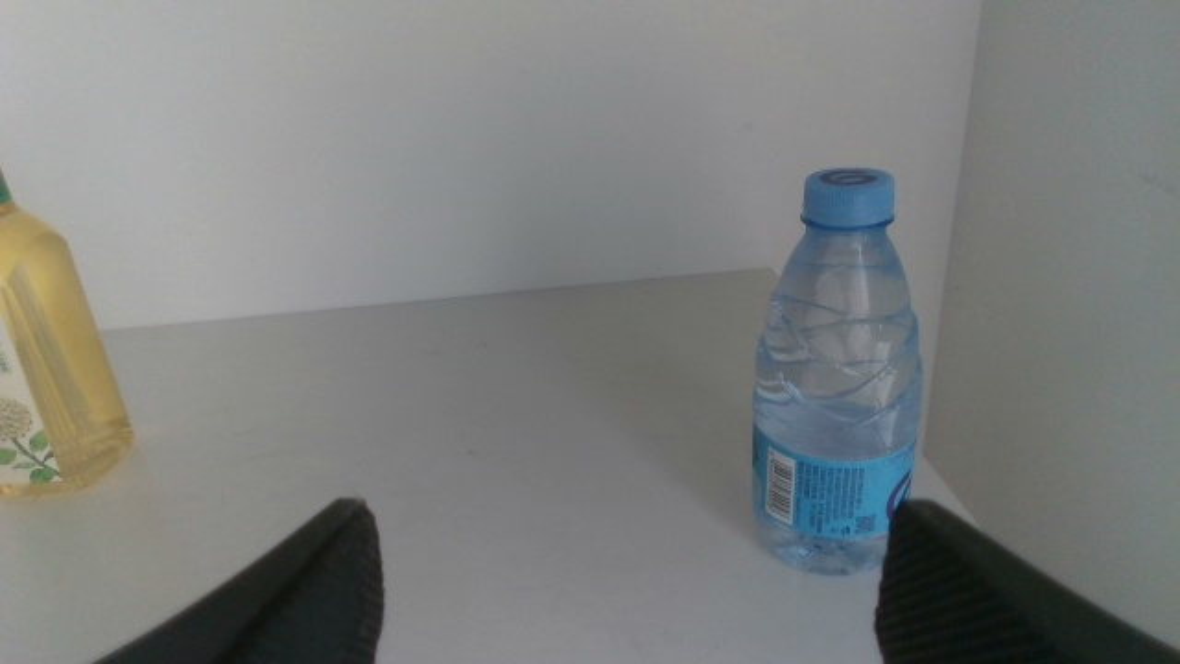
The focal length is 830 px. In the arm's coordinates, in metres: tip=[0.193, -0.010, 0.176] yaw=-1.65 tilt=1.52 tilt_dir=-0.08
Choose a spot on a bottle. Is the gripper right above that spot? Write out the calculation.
Bottle: at (837, 386)
Where the gripper would land: below the image
Gap right in the image ≈ 0.084 m
Gap up in the image ≈ 0.186 m
Image right, in the arm's axes = (cos(yaw), sin(yaw)) = (cos(-1.65), sin(-1.65)) = (-0.079, -0.997)
Image up, in the arm's axes = (-sin(yaw), cos(yaw)) = (0.997, -0.079)
Move = gap right · image right + gap up · image up = 0.084 · (-0.079, -0.997) + 0.186 · (0.997, -0.079) = (0.179, -0.098) m
Goal = tip + move = (0.193, -0.010) + (0.179, -0.098) = (0.372, -0.108) m
Distance to move = √(0.179² + (-0.098)²) = 0.204 m
Lined up (within 0.02 m)? 0.204 ≥ 0.02, so no
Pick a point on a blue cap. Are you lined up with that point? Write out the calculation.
Blue cap: at (845, 192)
Where the gripper would land: below the image
Gap right in the image ≈ 0.084 m
Gap up in the image ≈ 0.197 m
Image right, in the arm's axes = (cos(yaw), sin(yaw)) = (cos(-1.65), sin(-1.65)) = (-0.079, -0.997)
Image up, in the arm's axes = (-sin(yaw), cos(yaw)) = (0.997, -0.079)
Move = gap right · image right + gap up · image up = 0.084 · (-0.079, -0.997) + 0.197 · (0.997, -0.079) = (0.190, -0.099) m
Goal = tip + move = (0.193, -0.010) + (0.190, -0.099) = (0.383, -0.109) m
Distance to move = √(0.190² + (-0.099)²) = 0.214 m
Lined up (within 0.02 m)? 0.214 ≥ 0.02, so no
